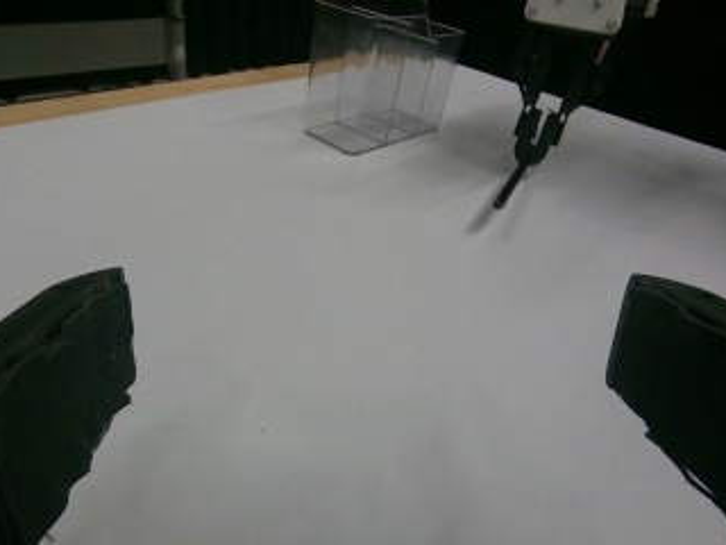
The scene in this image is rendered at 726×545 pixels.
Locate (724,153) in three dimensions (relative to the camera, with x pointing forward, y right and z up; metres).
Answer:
(0.548, 0.380, 0.126)

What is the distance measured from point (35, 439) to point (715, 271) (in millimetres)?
389

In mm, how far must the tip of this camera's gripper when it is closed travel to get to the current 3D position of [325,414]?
93

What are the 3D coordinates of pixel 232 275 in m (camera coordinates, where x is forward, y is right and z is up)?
(0.250, -0.067, -0.002)

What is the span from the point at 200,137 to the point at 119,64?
1.56 metres

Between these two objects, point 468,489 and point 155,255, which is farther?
point 155,255

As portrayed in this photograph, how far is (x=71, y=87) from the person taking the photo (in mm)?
1792

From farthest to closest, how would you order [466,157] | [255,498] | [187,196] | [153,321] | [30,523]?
[466,157], [187,196], [153,321], [255,498], [30,523]

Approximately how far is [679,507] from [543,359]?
7.5 centimetres

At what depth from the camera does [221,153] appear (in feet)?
1.19

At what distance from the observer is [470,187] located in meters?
0.38

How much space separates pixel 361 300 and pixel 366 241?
5.5cm

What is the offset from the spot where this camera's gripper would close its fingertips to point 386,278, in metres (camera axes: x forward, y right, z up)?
(0.157, 0.012, 0.004)

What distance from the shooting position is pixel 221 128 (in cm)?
39.8

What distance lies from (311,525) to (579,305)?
0.639ft

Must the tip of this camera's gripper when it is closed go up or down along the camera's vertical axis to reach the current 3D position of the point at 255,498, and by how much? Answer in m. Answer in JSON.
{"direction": "down", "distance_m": 0.067}

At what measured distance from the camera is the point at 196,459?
166 millimetres

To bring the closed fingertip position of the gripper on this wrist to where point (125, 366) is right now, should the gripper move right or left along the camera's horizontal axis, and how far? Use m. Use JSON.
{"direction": "left", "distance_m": 0.042}

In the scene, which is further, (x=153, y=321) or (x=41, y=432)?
(x=153, y=321)

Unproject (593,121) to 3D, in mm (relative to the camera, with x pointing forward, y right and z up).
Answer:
(571, 257, 169)

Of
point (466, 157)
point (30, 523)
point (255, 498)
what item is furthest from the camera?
point (466, 157)

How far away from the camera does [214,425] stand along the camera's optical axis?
178mm

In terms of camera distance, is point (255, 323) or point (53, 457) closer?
point (53, 457)

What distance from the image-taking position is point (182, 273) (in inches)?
9.60

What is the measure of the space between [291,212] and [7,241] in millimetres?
157

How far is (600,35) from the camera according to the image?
33.8cm

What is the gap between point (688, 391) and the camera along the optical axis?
7.8 centimetres
